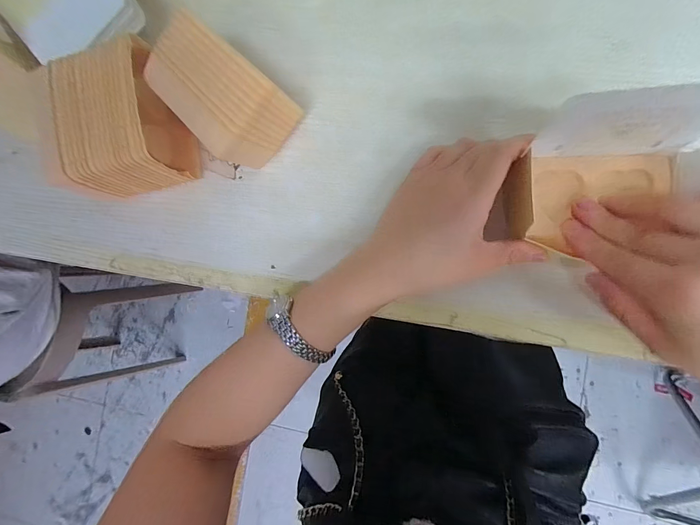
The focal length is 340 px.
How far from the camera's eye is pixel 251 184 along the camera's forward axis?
0.307 metres

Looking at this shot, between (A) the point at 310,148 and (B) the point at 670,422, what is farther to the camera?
(B) the point at 670,422

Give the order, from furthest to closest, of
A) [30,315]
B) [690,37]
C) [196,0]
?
[30,315] > [196,0] > [690,37]

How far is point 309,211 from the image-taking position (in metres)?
0.295

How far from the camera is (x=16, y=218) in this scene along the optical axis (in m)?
0.344

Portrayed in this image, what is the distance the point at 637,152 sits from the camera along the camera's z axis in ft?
0.730

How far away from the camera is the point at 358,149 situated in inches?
11.42

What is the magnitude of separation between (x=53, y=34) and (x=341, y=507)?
52.5 centimetres

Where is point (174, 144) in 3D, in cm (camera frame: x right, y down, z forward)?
(-15.2, -10.3, 30.0)

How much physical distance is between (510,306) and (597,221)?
8.2 cm

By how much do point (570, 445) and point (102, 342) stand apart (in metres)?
1.329

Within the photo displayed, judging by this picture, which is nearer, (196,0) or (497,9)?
(497,9)

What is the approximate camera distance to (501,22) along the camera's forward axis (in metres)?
0.272

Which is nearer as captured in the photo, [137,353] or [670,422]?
[670,422]

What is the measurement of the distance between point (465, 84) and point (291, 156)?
15.5cm

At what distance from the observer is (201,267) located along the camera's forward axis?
12.15 inches

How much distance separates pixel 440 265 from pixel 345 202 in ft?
0.341

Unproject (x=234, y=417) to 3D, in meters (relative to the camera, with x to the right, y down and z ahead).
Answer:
(-0.089, 0.119, 0.261)

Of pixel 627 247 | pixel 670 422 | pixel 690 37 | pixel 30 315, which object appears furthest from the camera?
pixel 670 422

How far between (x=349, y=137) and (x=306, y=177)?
50 millimetres

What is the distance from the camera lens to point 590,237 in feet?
0.719

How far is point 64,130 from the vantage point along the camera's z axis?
0.257 meters

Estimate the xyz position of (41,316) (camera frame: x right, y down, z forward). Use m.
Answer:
(-0.556, 0.096, 0.620)
